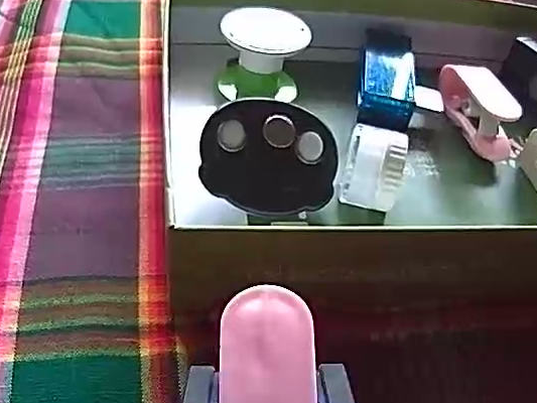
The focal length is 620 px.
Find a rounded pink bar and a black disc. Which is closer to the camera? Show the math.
Rounded pink bar: pixel (265, 397), depth ~ 10.8 cm
Black disc: pixel (268, 160), depth ~ 20.4 cm
Compare the depths: 10.8 < 20.4
Answer: rounded pink bar
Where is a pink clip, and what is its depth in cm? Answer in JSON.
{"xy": [480, 105], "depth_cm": 23.0}
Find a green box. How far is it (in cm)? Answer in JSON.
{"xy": [464, 251], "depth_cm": 17.3}
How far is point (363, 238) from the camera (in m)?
0.16
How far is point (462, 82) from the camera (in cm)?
24.2
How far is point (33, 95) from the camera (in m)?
0.24
